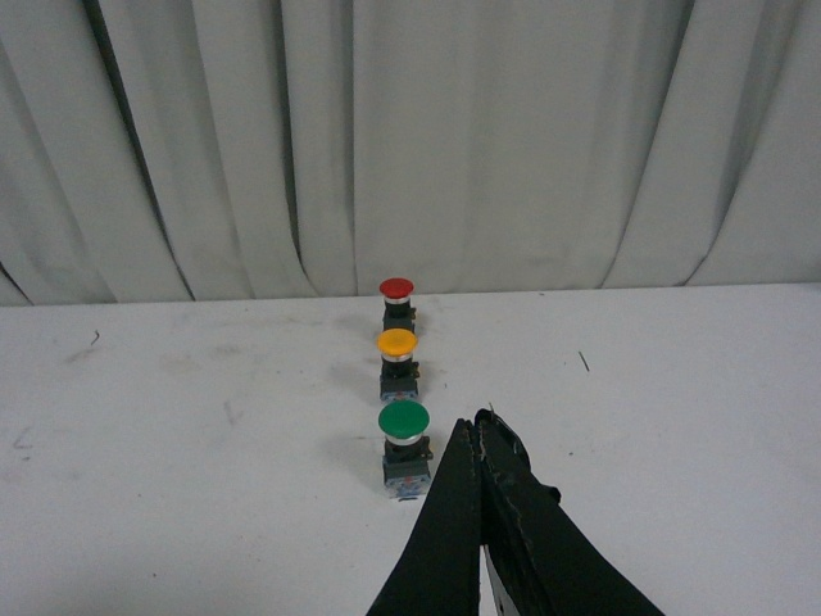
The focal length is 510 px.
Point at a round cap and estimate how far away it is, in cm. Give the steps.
Pixel: (403, 420)
Edges: (379, 420), (429, 420)
Size in pixels = 429 - 379 = 50 px
Physical size ≈ 3.8 cm
Depth = focal length × physical size / size in pixels = 510 × 3.8 / 50 = 38.8 cm
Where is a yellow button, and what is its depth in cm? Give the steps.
Pixel: (398, 343)
Edges: (377, 342), (416, 342)
Size in pixels = 416 - 377 = 39 px
Physical size ≈ 3.5 cm
Depth = focal length × physical size / size in pixels = 510 × 3.5 / 39 = 45.8 cm
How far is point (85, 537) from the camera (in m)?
0.393
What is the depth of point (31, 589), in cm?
35.9
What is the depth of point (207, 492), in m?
0.427
